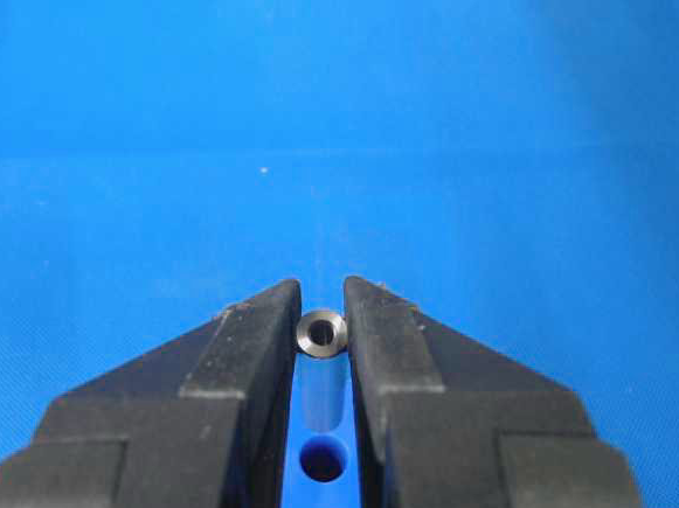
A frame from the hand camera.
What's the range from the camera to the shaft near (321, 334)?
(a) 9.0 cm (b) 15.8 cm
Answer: (b)
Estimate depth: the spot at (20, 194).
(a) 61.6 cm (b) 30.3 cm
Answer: (b)
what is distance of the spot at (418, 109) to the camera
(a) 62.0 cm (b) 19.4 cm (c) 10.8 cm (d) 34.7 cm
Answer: (d)
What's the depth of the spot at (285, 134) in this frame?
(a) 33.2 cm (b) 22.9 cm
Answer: (a)
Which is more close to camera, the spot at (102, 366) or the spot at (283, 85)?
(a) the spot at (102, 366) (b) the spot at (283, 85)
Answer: (a)
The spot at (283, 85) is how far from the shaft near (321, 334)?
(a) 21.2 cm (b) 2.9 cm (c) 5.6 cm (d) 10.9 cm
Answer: (a)
